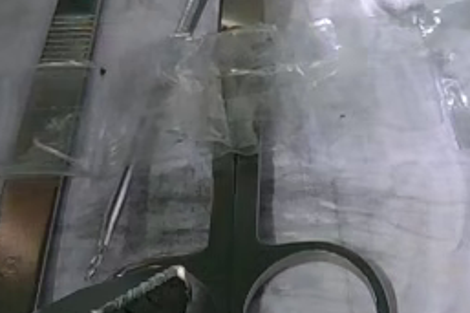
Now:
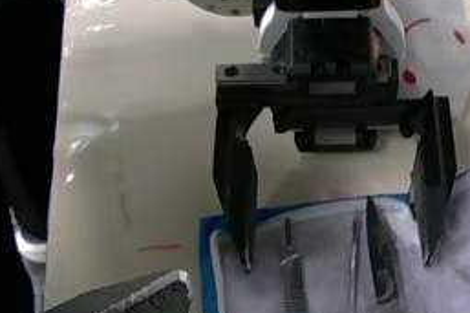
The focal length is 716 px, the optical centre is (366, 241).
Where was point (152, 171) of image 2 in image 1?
out of view
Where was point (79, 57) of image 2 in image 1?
out of view
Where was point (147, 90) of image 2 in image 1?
out of view
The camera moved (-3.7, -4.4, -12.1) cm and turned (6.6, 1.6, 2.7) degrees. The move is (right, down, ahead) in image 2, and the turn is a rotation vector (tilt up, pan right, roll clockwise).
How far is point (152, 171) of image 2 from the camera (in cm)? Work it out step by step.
Match in image 1: out of view, so can't triangulate
Depth by eye ≈ 33.2 cm
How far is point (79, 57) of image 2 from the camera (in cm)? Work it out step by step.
Match in image 1: out of view, so can't triangulate
Depth by eye ≈ 40.8 cm
